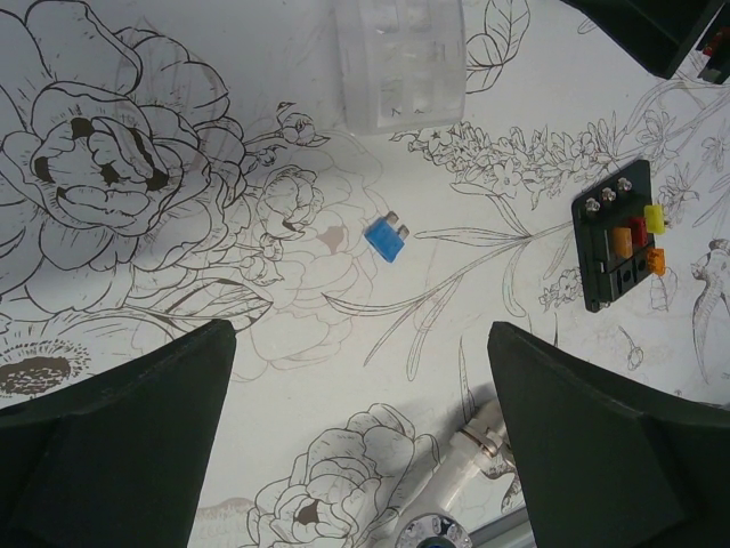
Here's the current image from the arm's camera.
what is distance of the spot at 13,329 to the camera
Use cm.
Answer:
Approximately 16.0 cm
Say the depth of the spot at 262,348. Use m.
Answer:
Approximately 0.207 m
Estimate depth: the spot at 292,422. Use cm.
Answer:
Approximately 22.4 cm
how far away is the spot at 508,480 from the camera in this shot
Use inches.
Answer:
Approximately 12.6 in
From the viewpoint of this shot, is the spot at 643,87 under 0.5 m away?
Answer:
Yes
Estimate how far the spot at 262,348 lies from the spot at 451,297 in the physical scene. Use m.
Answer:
Approximately 0.107 m
